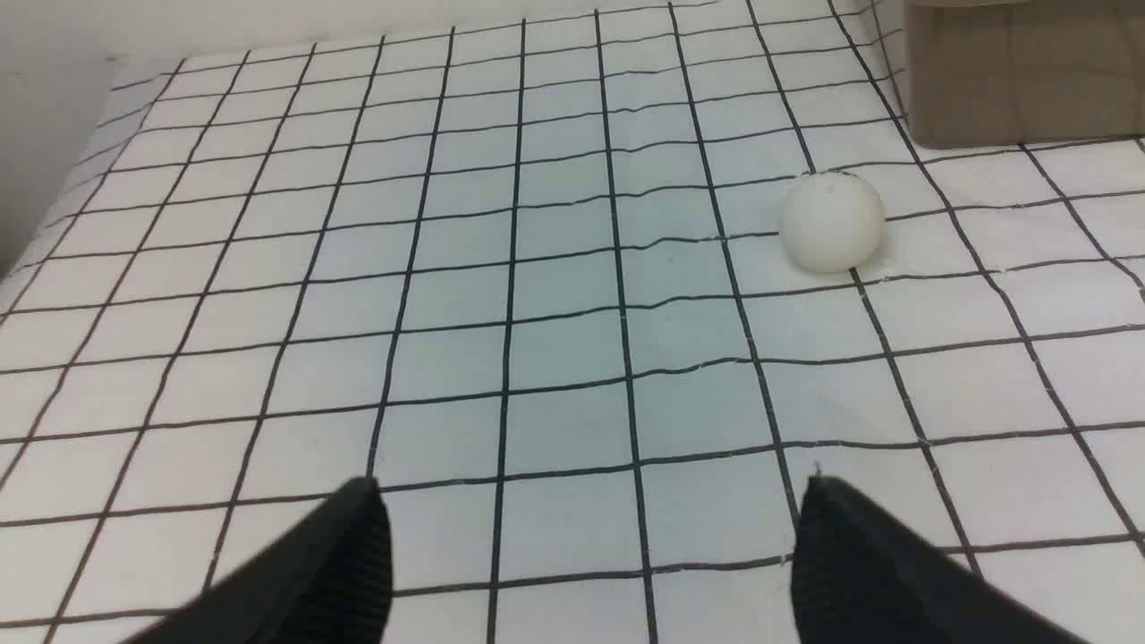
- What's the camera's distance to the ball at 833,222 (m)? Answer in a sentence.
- The ball at 833,222 appears at a camera distance of 0.311 m.
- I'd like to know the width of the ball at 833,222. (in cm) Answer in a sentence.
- A grasp on the ball at 833,222 requires a jaw opening of about 4.0 cm.
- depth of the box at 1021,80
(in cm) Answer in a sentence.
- Seen from the camera, the box at 1021,80 lies at a depth of 34.3 cm.
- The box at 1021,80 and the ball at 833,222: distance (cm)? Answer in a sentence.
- Going straight from the box at 1021,80 to the ball at 833,222 covers 11.4 cm.
